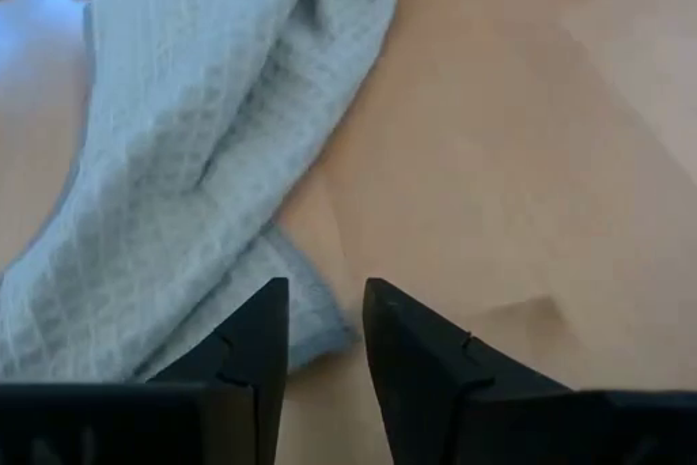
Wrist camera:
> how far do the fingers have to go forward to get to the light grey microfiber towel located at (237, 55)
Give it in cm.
6 centimeters
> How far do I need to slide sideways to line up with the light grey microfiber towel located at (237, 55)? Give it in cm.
3 centimeters left
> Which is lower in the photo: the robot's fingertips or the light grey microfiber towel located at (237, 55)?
the robot's fingertips
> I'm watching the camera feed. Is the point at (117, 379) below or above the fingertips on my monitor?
below
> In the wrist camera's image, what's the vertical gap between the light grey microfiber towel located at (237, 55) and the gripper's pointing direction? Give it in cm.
6 centimeters up
